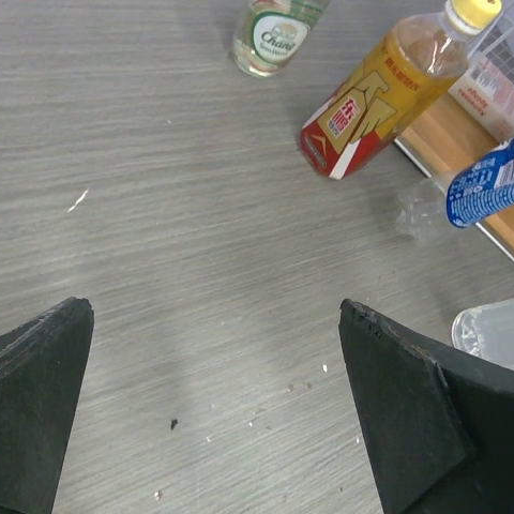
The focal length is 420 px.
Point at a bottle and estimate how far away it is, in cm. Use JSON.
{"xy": [419, 59], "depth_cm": 29.3}
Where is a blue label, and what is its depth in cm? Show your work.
Pixel: (499, 181)
Endpoints: (476, 163), (499, 210)
Span in pixels = √((499 - 476)² + (210 - 163)²) = 52 px
Physical span ≈ 4.2 cm
Depth = focal length · physical span / span in pixels = 420 · 4.2 / 52 = 33.9 cm
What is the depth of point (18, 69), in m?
0.342
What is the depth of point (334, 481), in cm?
32.0
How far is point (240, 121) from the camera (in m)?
0.404
